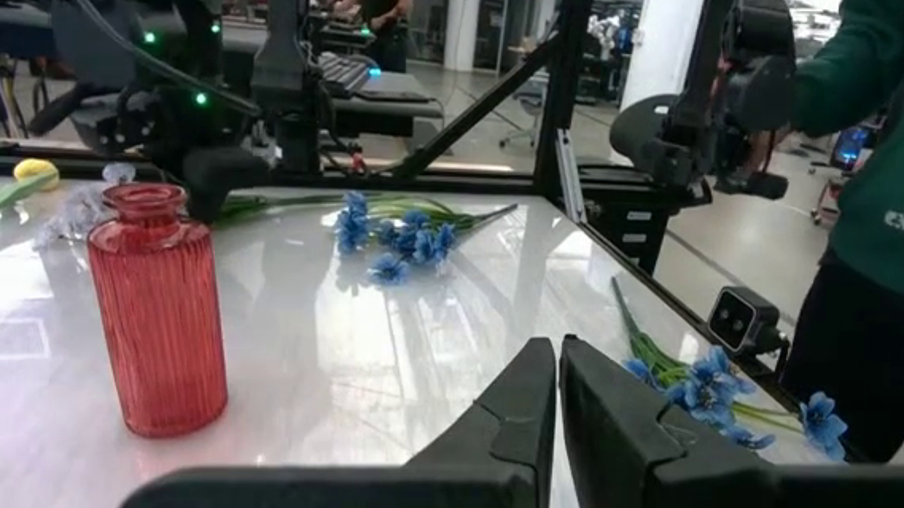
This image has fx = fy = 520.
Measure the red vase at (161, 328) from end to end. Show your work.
Actual span ≈ 13.5 cm
Opposite edges: (140, 184), (178, 434)
Apparent span = sqrt((178 - 140)^2 + (434 - 184)^2) = 253 px
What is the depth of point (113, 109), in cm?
40.4
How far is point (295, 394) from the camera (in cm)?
32.9
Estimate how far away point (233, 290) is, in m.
0.429
